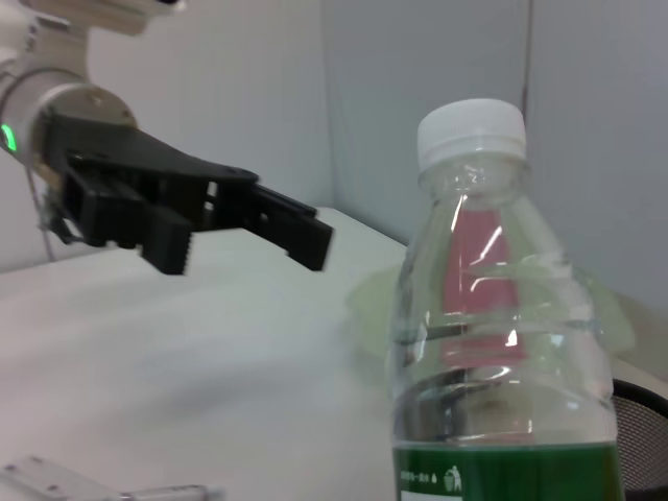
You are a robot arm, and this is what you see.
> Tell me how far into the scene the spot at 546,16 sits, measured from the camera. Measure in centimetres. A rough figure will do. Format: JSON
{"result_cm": 53}
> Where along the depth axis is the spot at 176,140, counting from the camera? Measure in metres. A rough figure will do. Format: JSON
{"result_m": 0.81}
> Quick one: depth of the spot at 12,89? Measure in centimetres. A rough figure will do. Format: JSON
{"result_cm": 34}
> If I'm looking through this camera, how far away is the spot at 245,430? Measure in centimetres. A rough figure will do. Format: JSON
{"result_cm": 46}
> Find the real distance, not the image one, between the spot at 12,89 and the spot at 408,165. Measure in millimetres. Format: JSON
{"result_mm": 494}
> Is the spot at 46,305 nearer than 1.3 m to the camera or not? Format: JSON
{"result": true}
